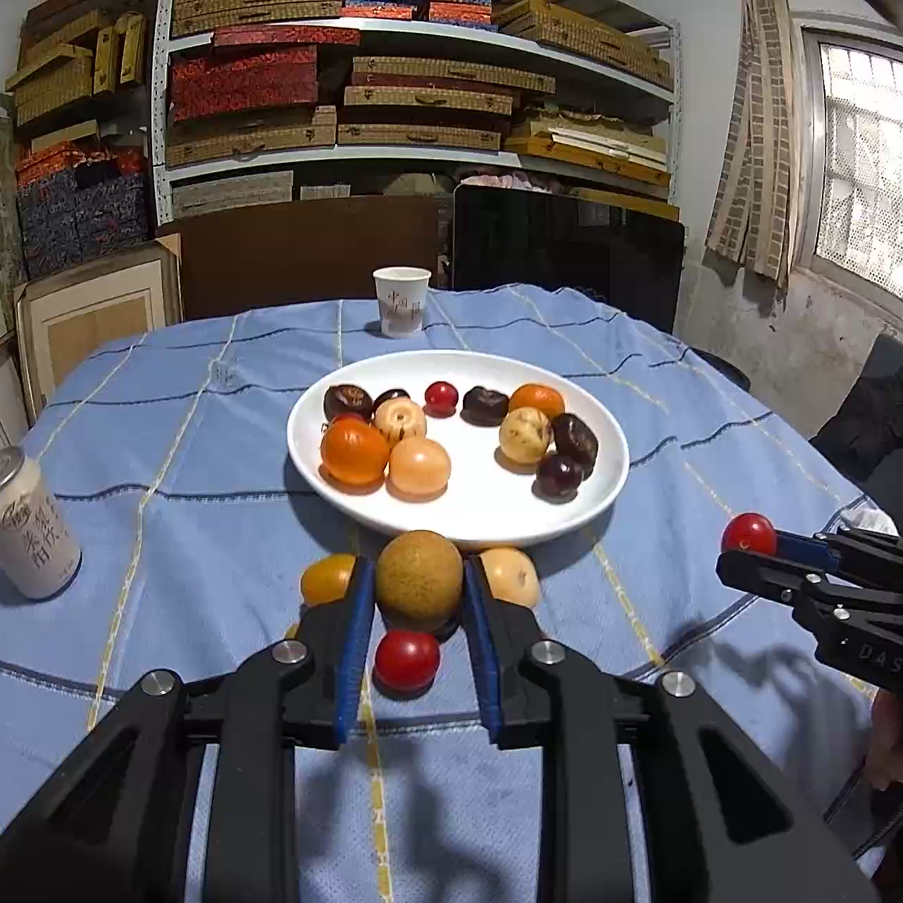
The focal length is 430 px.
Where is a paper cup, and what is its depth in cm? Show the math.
Location: (401, 287)
Opposite edges: (378, 301), (425, 301)
Span in the image = 425 - 378 = 47 px
Real span ≈ 5.8 cm
Distance = focal length * real span / span in the image = 430 * 5.8 / 47 = 53.1 cm
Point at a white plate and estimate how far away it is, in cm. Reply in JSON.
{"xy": [487, 506], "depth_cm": 28.6}
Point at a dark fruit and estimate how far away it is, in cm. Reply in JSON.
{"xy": [573, 437], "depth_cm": 30.0}
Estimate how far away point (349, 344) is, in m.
0.52
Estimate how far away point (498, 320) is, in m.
0.61
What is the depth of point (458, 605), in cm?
11.6
